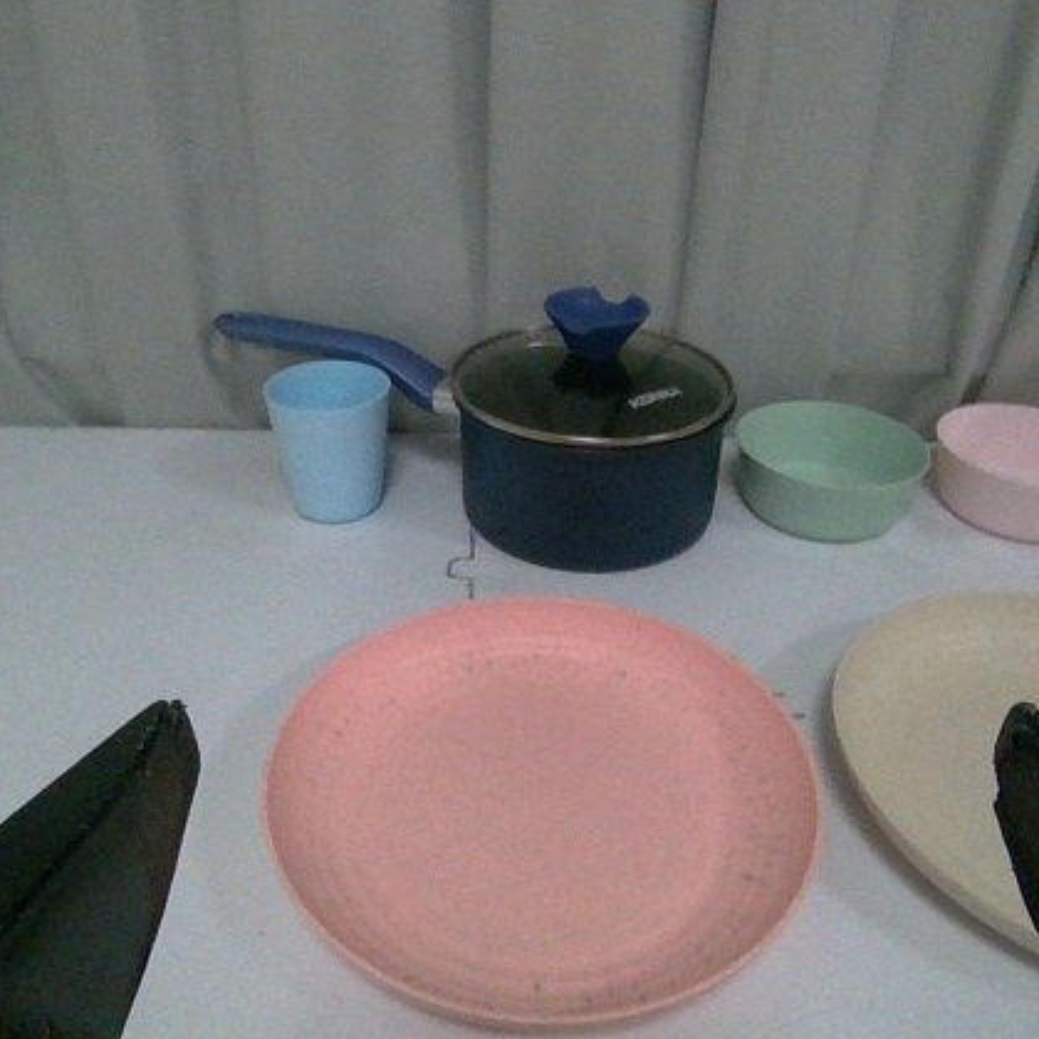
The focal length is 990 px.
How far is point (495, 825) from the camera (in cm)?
41.8
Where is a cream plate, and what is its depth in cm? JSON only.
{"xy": [933, 676], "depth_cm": 48.0}
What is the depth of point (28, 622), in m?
0.540
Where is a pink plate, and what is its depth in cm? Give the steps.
Pixel: (543, 810)
Edges: (268, 812), (820, 812)
Apparent size = 820 − 268 = 552 px
True size ≈ 22.1 cm
Distance = focal length × true size / apparent size = 990 × 22.1 / 552 = 39.6 cm
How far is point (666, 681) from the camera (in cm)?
48.2
